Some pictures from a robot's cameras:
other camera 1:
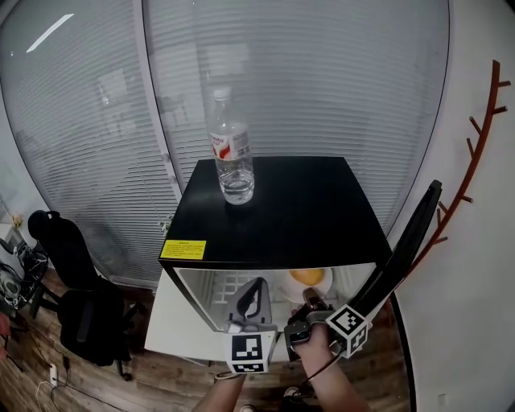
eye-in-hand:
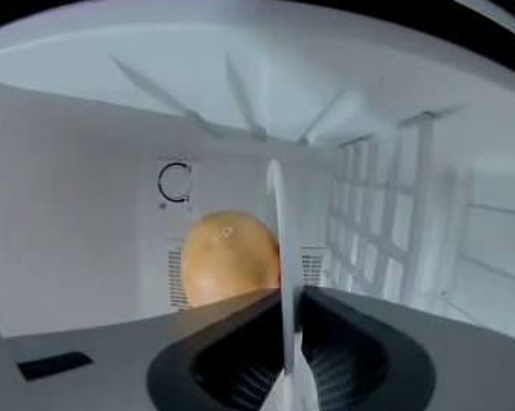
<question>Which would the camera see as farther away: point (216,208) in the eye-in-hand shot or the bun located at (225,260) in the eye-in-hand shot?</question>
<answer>point (216,208) in the eye-in-hand shot</answer>
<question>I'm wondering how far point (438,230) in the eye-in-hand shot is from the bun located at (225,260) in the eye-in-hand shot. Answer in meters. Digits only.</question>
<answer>0.265</answer>
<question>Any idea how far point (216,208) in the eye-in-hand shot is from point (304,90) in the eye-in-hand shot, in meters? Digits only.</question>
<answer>0.199</answer>
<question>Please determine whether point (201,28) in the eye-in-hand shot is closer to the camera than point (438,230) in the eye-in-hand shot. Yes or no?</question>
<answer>yes</answer>
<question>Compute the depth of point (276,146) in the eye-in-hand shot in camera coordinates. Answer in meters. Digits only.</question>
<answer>0.241</answer>
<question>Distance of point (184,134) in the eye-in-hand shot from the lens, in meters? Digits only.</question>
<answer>0.241</answer>
